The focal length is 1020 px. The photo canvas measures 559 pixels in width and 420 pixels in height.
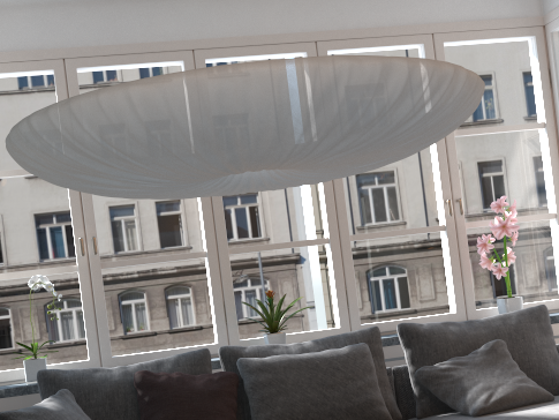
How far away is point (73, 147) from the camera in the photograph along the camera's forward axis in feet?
9.03

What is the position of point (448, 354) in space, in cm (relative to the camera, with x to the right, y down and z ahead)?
(84, 71, 500)

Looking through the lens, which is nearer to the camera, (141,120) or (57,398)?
(141,120)

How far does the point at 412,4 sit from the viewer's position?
5.92 m

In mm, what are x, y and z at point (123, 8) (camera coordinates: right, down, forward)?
(-832, -1067, 5572)

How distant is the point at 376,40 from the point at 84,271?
207 centimetres

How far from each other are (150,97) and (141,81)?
49 millimetres

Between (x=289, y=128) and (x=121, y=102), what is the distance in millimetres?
432

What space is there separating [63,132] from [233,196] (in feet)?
188

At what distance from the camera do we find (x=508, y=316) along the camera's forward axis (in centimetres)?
522

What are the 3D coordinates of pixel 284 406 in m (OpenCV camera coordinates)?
(0.02, 0.90, 4.62)

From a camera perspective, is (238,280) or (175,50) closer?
(175,50)

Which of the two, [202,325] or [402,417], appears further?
[202,325]

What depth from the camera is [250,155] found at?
2765mm

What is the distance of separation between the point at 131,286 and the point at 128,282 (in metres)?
0.35

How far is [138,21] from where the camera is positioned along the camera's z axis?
5.58 meters

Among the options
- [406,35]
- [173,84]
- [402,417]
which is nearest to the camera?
[173,84]

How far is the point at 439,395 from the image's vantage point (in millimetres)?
4779

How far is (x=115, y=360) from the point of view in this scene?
17.5ft

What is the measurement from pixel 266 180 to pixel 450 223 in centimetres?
266

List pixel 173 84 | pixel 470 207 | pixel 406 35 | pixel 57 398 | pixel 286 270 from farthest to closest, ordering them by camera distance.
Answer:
pixel 286 270
pixel 470 207
pixel 406 35
pixel 57 398
pixel 173 84

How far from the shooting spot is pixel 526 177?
177 ft

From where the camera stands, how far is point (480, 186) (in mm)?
54641
